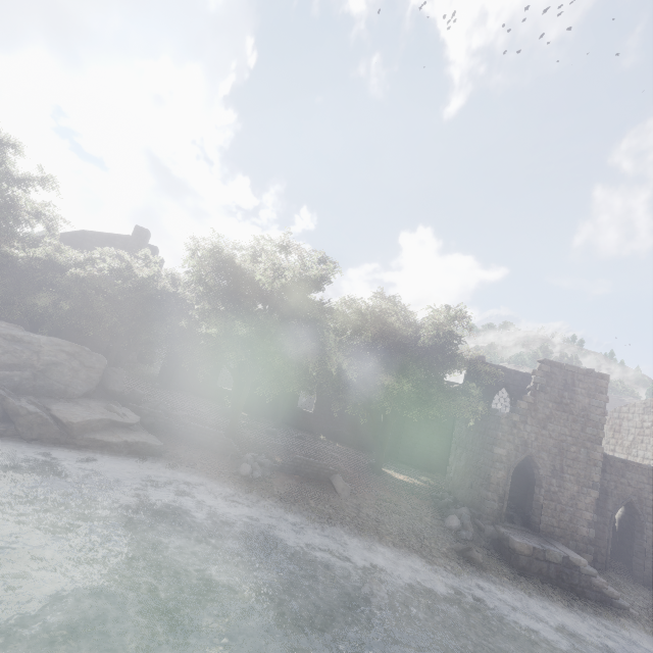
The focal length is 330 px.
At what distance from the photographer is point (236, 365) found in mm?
17594

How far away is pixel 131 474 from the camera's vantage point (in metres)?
12.8

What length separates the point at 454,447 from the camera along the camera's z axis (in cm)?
2380

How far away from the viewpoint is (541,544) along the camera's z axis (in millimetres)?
16062

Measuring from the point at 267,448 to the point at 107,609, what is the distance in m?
11.3

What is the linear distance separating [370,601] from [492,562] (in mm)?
8202

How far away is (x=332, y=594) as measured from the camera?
34.0 ft

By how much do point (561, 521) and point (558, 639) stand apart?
25.6ft

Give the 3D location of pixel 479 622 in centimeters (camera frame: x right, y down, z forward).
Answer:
(526, 1022, 1126)

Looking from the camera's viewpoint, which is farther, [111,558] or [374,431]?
[374,431]

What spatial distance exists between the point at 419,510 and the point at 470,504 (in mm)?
4084

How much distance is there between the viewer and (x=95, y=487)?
1147cm

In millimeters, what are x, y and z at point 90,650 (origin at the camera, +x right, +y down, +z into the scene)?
(-4920, 6748, 6801)

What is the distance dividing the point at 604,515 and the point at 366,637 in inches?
721

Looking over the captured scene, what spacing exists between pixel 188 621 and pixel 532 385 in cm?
1983

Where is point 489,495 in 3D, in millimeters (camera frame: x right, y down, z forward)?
(9073, 9414, 18203)

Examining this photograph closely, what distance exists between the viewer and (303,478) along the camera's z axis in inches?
669

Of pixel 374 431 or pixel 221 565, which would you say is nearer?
pixel 221 565

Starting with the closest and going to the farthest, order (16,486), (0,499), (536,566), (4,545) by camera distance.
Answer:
(4,545), (0,499), (16,486), (536,566)

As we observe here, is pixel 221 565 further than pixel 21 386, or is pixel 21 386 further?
pixel 21 386

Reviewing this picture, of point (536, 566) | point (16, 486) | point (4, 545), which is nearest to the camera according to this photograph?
point (4, 545)

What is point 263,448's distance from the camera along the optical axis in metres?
18.8

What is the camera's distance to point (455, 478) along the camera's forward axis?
2245cm
